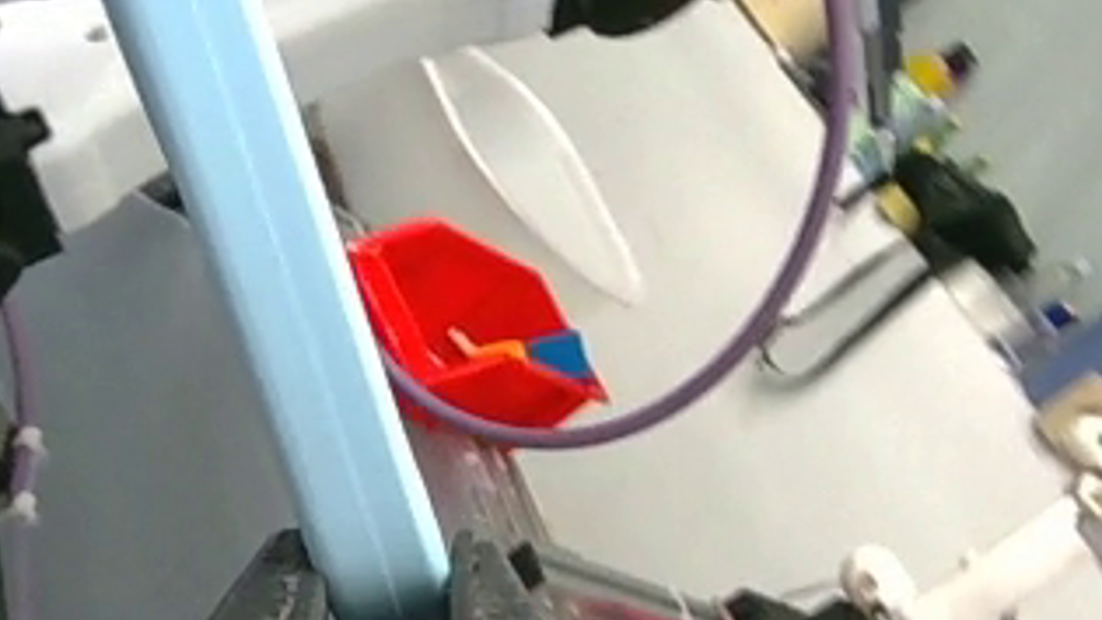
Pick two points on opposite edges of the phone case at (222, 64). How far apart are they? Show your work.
Physical span ≈ 1.3 cm
Opposite edges: (136, 97), (273, 45)
Span in the image = √((273 − 136)² + (97 − 45)²) = 147 px
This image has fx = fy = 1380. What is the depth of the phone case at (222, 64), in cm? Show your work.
Depth = focal length × physical span / span in the image = 1380 × 1.3 / 147 = 12.2 cm
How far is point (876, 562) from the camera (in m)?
1.027
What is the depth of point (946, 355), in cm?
226.4
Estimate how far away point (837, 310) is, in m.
2.372
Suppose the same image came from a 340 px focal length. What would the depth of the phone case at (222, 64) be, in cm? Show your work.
Depth = focal length × physical span / span in the image = 340 × 1.3 / 147 = 3.0 cm
